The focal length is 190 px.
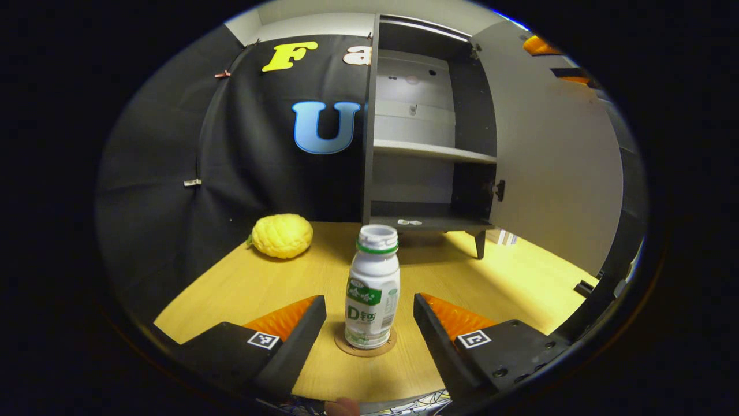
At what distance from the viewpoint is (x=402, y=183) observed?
0.65 metres

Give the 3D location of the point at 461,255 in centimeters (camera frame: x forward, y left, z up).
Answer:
(53.0, -30.5, -17.0)

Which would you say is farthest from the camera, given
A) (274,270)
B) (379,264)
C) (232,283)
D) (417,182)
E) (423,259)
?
(417,182)

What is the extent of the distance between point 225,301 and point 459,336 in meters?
0.41

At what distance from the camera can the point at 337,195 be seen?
2.603ft

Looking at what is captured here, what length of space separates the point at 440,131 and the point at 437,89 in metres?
0.22

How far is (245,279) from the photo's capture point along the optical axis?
13.34 inches

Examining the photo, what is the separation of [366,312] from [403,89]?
788 millimetres

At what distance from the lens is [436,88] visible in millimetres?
576

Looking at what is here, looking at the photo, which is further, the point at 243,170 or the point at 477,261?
the point at 243,170

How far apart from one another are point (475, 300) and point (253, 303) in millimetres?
470

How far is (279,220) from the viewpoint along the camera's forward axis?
18.35 inches

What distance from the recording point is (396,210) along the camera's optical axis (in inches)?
21.58

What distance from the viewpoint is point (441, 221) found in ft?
1.51

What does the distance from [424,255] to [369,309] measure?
40.9 centimetres

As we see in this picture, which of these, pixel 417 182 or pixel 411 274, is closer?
pixel 411 274

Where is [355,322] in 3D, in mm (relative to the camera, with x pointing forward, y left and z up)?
(186, 15, -156)

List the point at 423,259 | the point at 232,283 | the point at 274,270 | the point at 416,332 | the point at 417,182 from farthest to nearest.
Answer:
the point at 417,182, the point at 423,259, the point at 274,270, the point at 232,283, the point at 416,332

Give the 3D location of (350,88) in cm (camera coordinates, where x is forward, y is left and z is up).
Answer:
(67.0, 7.8, 62.5)

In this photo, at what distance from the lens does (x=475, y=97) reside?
0.44 meters

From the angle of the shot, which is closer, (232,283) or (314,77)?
(232,283)

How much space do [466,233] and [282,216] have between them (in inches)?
28.68

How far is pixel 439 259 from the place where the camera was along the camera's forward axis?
51.6 centimetres
